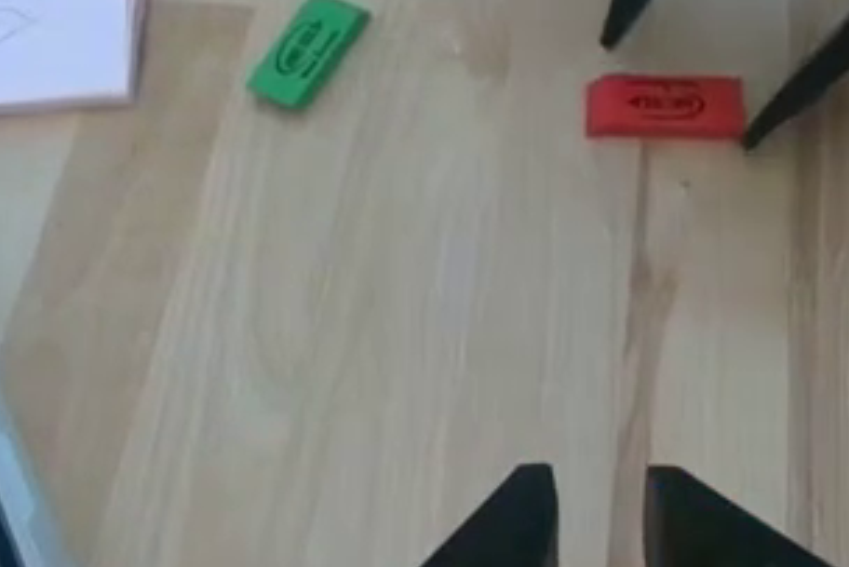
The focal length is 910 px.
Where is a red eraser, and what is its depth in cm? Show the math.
Location: (640, 104)
Edge pixels: (587, 107), (744, 107)
Size in pixels = 744 - 587 = 157 px
Real size ≈ 5.0 cm
Depth = focal length · real size / size in pixels = 910 · 5.0 / 157 = 29.0 cm
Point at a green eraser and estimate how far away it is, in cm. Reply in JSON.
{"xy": [305, 54], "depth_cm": 30.1}
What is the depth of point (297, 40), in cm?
30.3
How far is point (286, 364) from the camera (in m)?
0.265
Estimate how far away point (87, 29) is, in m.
0.304
